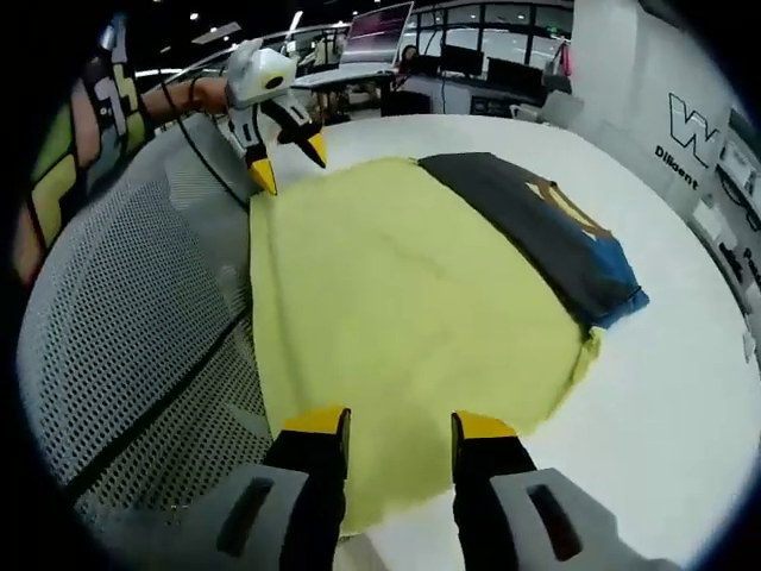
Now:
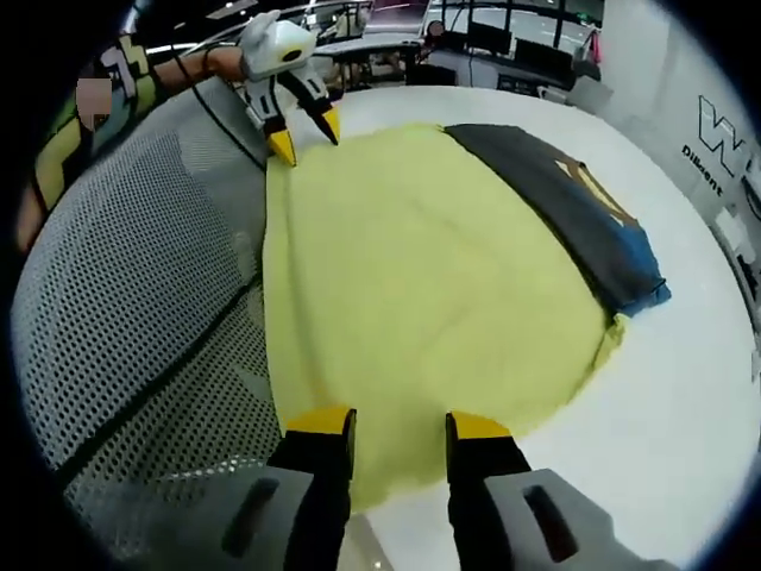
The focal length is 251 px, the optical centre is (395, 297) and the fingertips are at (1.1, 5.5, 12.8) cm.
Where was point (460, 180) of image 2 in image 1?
[433, 213]
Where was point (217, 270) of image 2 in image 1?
[207, 307]
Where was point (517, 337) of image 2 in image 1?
[494, 360]
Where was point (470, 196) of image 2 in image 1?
[442, 229]
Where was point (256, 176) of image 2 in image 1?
[239, 212]
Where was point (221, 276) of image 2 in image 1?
[211, 313]
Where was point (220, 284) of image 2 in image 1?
[210, 321]
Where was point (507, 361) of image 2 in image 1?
[485, 383]
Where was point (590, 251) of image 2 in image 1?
[562, 270]
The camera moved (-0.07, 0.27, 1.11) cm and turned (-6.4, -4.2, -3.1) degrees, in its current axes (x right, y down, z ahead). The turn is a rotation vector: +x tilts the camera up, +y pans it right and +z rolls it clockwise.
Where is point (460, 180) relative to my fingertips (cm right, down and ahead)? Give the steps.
Match in image 1: (433, 213)
Lens distortion: small
Without the rotation = (433, 213) rotated by (6.4, 4.2, 3.1) degrees = (460, 182)
Parallax in y = 182 - 180 = 2 px, too small to triangulate
Depth by eye ≈ 22.1 cm
Right of the camera ≈ 6.4 cm
Down from the camera ≈ -11.5 cm
Offset = (right, down, depth) - fingertips = (6.4, -11.5, 22.1) - (1.1, 5.5, 12.8) = (5.3, -17.0, 9.3) cm
Is that point where the fingertips would close? no
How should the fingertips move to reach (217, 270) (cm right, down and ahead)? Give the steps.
Match in image 1: (207, 307)
Lens distortion: too large to triangulate
Depth by eye ≈ 14.1 cm
Right of the camera ≈ -12.3 cm
Down from the camera ≈ -1.9 cm
Offset = (right, down, depth) - fingertips = (-12.3, -1.9, 14.1) - (1.1, 5.5, 12.8) = (-13.4, -7.4, 1.3) cm
Is that point where the fingertips would close? no
